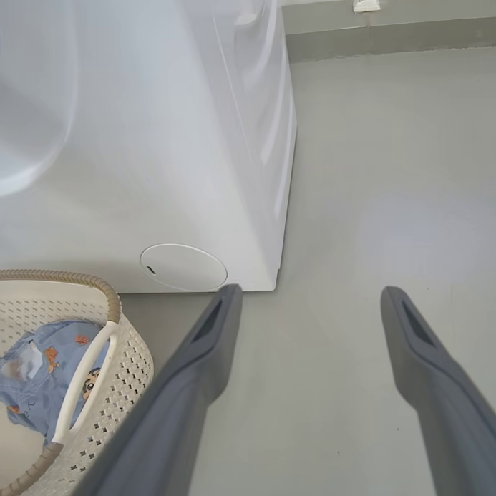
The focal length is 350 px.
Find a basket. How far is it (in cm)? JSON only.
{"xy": [120, 381], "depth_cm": 34.3}
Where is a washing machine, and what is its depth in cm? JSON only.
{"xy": [163, 124], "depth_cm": 27.5}
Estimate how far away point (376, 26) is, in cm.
83.4
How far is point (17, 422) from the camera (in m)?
0.41
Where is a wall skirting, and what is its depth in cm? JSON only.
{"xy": [486, 28], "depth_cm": 81.5}
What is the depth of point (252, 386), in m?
0.41
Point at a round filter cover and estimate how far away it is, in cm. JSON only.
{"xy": [184, 267], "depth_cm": 43.9}
